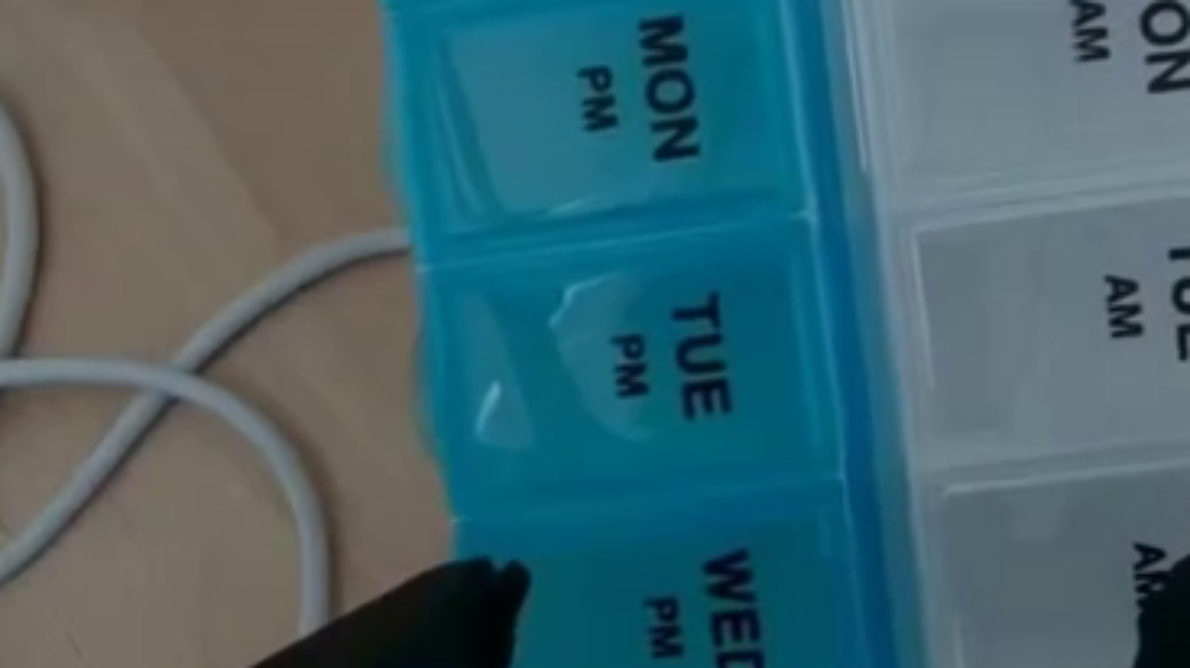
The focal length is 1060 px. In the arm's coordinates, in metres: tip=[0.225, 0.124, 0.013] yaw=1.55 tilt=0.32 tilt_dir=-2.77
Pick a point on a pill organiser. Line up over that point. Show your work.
Pill organiser: pixel (851, 322)
Going straight down, the gripper lands at: (797, 602)
Error right in the image ≈ 0.005 m
Error up in the image ≈ 0.028 m
Image right, in the arm's axes = (cos(yaw), sin(yaw)) = (cos(1.55), sin(1.55)) = (0.021, 1.000)
Image up, in the arm's axes = (-sin(yaw), cos(yaw)) = (-1.000, 0.021)
Move = error right * image right + error up * image up = 0.005 * (0.021, 1.000) + 0.028 * (-1.000, 0.021) = (-0.028, 0.006) m
Goal = tip + move = (0.225, 0.124) + (-0.028, 0.006) = (0.197, 0.130) m
Distance to move = sqrt((-0.028)^2 + 0.006^2) = 0.029 m
Lined up already (within 0.02 m)? 0.029 >= 0.02, so no
